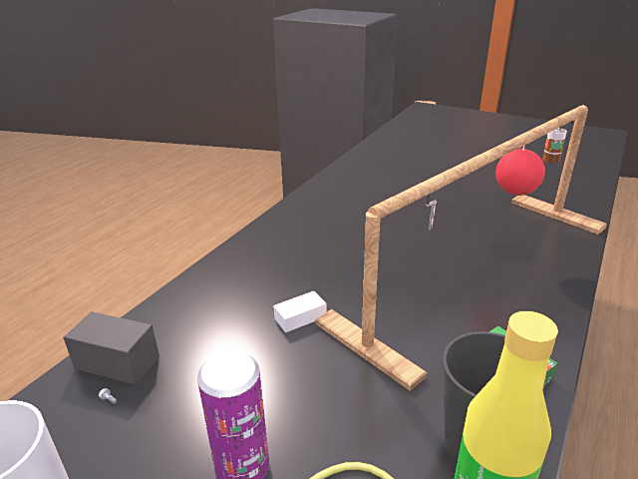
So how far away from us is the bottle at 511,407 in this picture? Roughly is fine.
0.36m

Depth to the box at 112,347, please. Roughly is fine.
0.59m

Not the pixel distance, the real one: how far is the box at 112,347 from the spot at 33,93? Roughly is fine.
3.14m

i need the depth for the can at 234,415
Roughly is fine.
0.44m

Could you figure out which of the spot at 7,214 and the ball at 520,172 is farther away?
The spot at 7,214

